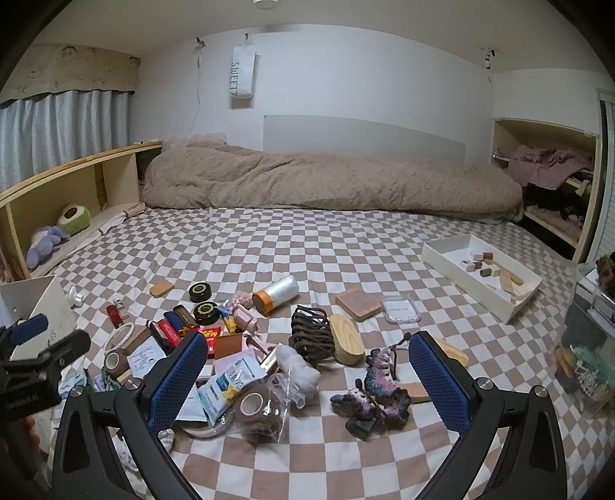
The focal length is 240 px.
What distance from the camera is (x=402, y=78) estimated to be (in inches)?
35.81

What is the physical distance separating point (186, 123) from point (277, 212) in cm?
81.4

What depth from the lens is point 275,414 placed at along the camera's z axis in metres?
0.207

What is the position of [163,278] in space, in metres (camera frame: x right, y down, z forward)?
(-0.358, 0.033, 0.503)

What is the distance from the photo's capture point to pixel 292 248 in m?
0.640

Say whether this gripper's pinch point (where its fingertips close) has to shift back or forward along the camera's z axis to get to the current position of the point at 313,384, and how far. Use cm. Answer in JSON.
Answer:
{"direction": "forward", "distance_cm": 12.2}

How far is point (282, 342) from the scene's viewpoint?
0.361 meters

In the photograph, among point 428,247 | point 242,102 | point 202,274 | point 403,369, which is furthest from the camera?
point 242,102

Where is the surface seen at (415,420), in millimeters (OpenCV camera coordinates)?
(134, 198, 233)

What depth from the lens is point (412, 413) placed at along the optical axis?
243mm

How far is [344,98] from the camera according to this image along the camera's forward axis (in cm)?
99.0

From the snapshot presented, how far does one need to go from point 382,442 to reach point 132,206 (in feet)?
3.826

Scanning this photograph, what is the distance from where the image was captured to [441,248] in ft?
2.079

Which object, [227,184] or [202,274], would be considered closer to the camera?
[202,274]

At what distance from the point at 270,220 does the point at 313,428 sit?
70.8 centimetres

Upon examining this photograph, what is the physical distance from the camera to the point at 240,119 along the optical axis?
1.036 m

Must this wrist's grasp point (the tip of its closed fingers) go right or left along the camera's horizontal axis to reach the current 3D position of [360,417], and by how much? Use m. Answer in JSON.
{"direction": "right", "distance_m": 0.057}

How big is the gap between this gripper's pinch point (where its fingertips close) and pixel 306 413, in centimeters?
19.2

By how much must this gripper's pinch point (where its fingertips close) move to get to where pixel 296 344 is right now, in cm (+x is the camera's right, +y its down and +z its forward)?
(-1.8, 6.5, 16.4)

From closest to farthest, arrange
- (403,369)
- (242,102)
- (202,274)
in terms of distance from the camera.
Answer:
(403,369)
(202,274)
(242,102)

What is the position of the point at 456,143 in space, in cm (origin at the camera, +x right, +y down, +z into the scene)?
(86.4, -71.6, 107.0)

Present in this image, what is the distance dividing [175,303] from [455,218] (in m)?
1.094

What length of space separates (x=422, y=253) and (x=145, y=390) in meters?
0.658

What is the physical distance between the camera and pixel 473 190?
33.92 inches

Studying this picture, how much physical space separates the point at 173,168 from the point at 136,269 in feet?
1.941

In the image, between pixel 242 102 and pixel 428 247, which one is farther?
pixel 242 102

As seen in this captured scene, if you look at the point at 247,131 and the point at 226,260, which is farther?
the point at 247,131
